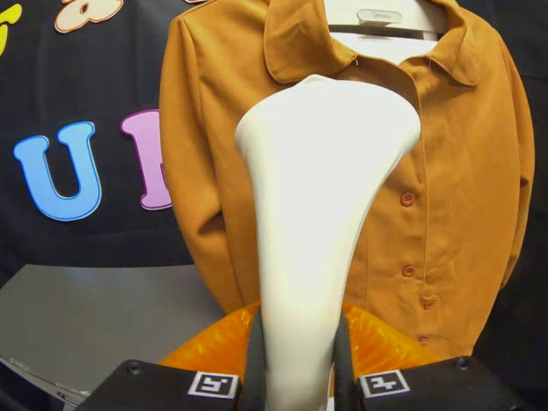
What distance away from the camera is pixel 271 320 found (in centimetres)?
11.2

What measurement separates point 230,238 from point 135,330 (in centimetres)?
21.8

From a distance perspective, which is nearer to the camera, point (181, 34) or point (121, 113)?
point (181, 34)

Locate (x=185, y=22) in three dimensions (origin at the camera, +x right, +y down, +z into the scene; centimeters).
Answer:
(-8.9, -19.2, 20.8)

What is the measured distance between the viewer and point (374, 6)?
0.662 ft

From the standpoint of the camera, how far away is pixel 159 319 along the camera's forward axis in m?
0.332

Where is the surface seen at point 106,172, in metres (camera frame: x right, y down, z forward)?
(-0.475, -0.092, 0.713)

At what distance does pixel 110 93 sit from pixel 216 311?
0.674m

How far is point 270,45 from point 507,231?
35.1 cm

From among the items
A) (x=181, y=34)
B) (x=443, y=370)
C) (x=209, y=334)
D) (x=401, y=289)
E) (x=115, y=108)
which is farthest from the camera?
(x=115, y=108)

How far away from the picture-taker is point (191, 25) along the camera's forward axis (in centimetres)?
21.0

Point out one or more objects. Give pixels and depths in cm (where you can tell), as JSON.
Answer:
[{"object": "white garment steamer", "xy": [316, 204]}, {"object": "orange jacket", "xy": [454, 177], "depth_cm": 24.2}]

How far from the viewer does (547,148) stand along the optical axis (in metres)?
0.475

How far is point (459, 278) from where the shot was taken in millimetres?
282

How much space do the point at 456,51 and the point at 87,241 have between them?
1.012m

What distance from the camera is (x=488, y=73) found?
21.8 cm

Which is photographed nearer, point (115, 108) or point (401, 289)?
point (401, 289)

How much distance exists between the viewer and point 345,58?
0.199m
